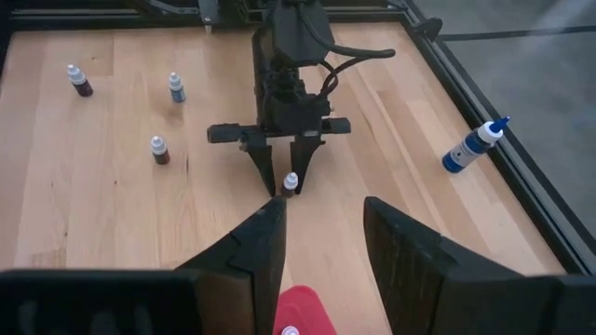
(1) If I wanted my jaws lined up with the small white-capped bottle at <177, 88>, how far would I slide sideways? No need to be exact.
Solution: 18 cm left
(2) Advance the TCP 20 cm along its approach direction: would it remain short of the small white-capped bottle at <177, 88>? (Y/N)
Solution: Y
